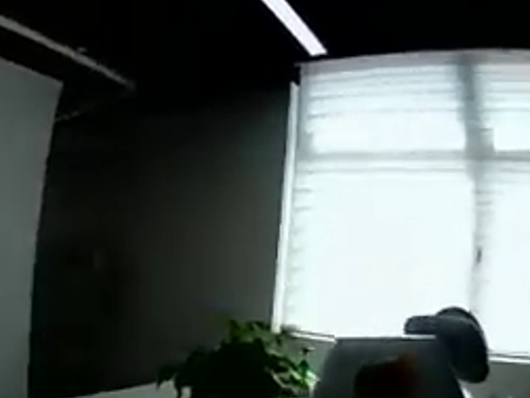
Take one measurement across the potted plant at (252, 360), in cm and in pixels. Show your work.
Real span ≈ 40.6 cm
Edges: (166, 368), (306, 355)
Apparent span = √((306 − 166)² + (368 − 355)²) = 141 px
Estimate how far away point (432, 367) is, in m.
0.181
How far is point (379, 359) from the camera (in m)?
0.186
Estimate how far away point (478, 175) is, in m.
2.235
